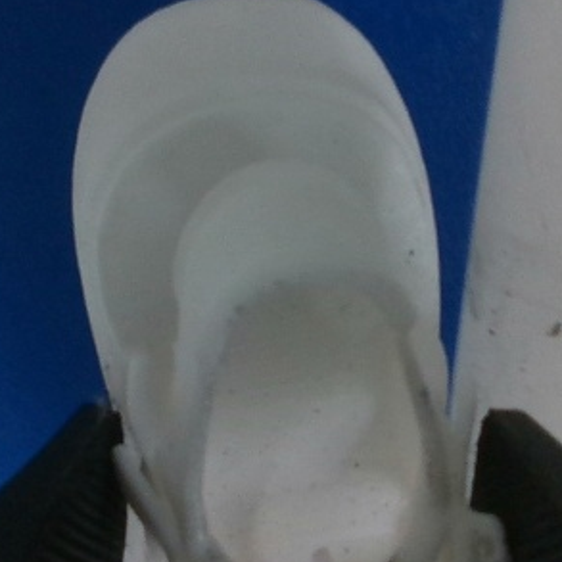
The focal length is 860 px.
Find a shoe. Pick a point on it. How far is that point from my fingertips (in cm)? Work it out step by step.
Where the fingertips would meet: pixel (288, 497), depth ≈ 11.9 cm
Shoe: pixel (254, 221), depth ≈ 13.4 cm
Forward = object depth − fingertip depth = 13.4 − 11.9 = 1.5 cm
Right of the fingertips ≈ -0.4 cm
Down from the fingertips ≈ -3.9 cm
Distance = √(forward² + right² + down²) = √(1.5² + (-0.4)² + (-3.9)²) = 4.2 cm
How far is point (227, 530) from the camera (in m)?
0.111
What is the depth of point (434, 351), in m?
0.162
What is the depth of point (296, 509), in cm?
11.2
